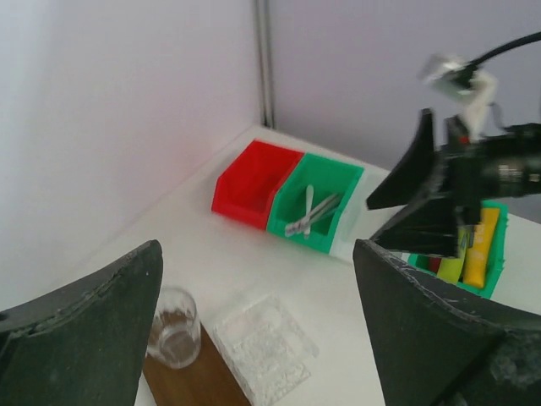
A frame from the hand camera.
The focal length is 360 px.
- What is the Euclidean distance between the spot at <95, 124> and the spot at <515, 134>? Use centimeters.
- Estimated: 56.7cm.
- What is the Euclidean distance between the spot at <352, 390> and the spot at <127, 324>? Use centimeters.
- Estimated: 46.3cm.
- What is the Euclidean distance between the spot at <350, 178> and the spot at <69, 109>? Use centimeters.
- Estimated: 49.6cm.
